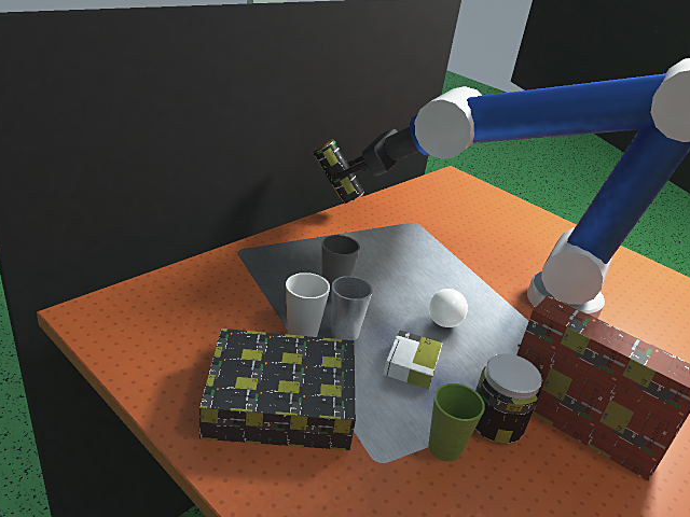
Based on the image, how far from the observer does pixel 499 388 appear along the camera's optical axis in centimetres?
80.4

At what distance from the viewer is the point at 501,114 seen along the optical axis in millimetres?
1027

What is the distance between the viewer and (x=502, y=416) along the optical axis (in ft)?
2.678

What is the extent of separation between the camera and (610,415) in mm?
822

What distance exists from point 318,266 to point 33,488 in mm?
1128

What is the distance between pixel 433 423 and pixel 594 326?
25.8 centimetres

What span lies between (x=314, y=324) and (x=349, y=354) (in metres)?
0.099

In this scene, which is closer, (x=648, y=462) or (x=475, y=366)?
(x=648, y=462)

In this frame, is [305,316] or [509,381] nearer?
[509,381]

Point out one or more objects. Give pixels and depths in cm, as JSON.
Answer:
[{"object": "box", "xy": [413, 359], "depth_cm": 93.2}, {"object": "cup", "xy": [348, 309], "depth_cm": 94.8}]

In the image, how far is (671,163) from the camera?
0.941 metres

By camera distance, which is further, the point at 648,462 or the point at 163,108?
the point at 163,108

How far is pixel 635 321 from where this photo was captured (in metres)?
1.147

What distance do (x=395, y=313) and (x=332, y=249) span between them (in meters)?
0.159

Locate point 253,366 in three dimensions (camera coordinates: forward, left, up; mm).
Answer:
(835, 124, -148)

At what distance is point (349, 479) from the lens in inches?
30.28

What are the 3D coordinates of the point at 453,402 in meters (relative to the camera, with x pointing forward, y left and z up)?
(0.821, -0.146, -0.195)

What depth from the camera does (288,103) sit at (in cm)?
125.7
